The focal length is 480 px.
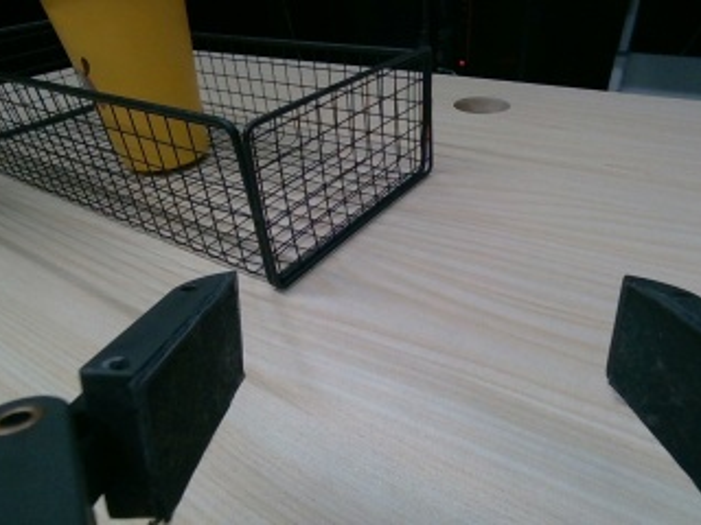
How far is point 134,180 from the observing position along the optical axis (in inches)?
13.18

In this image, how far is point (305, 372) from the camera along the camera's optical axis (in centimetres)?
18.0

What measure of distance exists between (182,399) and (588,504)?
0.122 m

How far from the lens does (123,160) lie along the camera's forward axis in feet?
1.140

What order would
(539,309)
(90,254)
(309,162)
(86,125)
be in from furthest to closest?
(86,125), (309,162), (90,254), (539,309)

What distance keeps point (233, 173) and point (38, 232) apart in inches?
4.68

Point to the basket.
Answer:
[277,165]

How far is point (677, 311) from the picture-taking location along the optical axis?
0.247 feet

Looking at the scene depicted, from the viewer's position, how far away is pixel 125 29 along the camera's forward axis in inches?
11.15

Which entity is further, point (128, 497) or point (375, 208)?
point (375, 208)

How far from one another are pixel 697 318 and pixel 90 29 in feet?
1.069

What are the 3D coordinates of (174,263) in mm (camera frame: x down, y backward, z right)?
(1, -248, -89)

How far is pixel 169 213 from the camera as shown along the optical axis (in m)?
0.290

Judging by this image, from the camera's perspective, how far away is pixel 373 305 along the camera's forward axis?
208mm

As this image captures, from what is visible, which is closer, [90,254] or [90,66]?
[90,254]

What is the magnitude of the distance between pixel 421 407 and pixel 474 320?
0.049 metres

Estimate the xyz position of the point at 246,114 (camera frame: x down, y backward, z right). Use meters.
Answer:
(-0.135, -0.440, -0.094)

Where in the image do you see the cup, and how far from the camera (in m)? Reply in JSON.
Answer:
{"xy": [139, 66], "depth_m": 0.296}

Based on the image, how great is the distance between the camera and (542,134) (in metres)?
0.351
